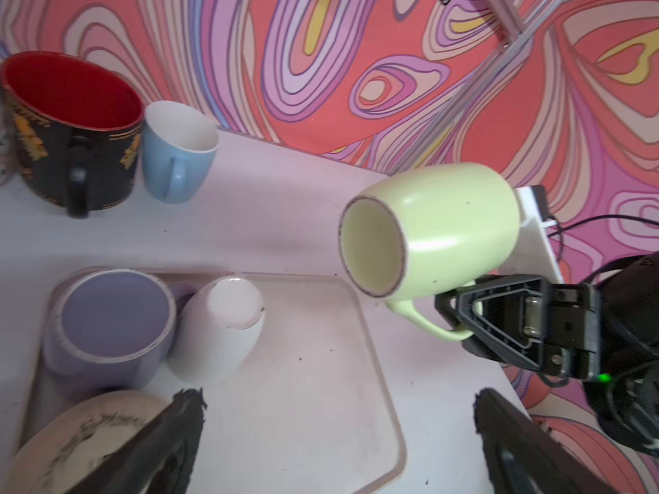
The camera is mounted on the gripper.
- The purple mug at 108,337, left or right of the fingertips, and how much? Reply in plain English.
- The left/right displacement of the purple mug at 108,337 relative to the tool tip is 16.5 centimetres to the left.
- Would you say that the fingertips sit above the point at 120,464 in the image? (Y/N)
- Y.
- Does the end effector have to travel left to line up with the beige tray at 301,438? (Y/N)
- Y.
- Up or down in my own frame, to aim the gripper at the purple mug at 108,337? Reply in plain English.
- For pointing at the purple mug at 108,337, the required vertical shift in the end effector's frame is down.
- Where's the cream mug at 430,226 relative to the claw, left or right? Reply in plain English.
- The lateral correction needed for the cream mug at 430,226 is to the right.
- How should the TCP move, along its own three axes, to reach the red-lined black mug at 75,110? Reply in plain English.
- Measured from the fingertips in gripper coordinates, the red-lined black mug at 75,110 lies 29.7 centimetres to the left, 7.4 centimetres up and 29.3 centimetres forward.
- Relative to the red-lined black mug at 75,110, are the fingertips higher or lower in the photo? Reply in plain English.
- The fingertips are lower in the photo.
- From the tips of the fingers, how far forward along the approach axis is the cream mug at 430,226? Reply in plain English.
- To be level with the cream mug at 430,226, the gripper must still advance 7.8 centimetres.
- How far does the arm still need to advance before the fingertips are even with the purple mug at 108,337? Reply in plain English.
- The gripper's remaining advance to be level with the purple mug at 108,337 is 9.5 centimetres.
